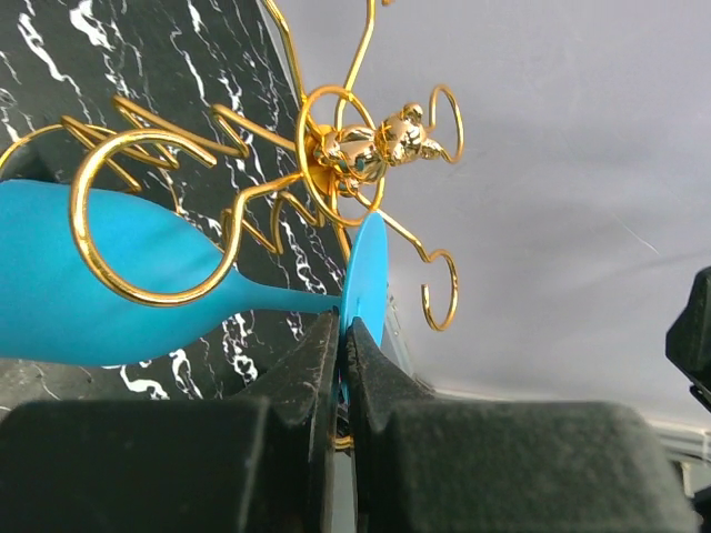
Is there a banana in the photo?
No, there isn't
Is it the case that the spot at (678, 178) is closer to the camera than the spot at pixel (366, 279)?
No.
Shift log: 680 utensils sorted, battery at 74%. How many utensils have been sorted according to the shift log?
680 utensils
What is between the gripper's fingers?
A blue object, like a utensil
Distance from camera to the blue spatula at pixel (67, 305): does it exceed 4.7 inches?
Yes.
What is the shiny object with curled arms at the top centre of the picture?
A gold metal rack or stand
